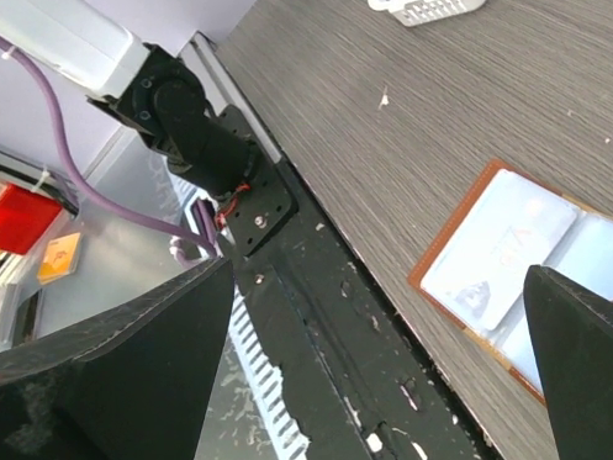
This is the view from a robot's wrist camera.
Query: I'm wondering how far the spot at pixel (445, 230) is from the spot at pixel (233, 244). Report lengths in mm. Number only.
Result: 228
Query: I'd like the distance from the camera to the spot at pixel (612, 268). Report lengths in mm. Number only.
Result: 251
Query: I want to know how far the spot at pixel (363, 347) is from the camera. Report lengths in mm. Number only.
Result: 372
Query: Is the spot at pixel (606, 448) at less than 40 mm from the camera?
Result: nope
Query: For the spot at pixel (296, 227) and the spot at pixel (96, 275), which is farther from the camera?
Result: spot at pixel (96, 275)
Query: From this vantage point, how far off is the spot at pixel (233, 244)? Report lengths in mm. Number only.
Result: 513
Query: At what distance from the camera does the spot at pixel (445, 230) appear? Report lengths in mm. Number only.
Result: 350
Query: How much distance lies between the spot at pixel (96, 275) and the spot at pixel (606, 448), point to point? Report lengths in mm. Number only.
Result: 660
